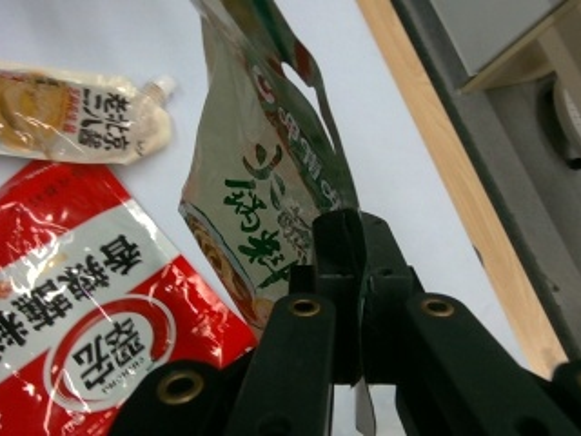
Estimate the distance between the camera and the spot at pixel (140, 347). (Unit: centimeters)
28 centimeters
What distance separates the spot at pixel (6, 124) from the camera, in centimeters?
28 centimeters
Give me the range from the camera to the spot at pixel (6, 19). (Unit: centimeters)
33 centimeters
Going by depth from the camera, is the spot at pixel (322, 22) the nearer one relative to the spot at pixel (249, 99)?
no
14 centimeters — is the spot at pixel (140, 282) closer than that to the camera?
no
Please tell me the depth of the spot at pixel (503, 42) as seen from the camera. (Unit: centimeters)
131 centimeters
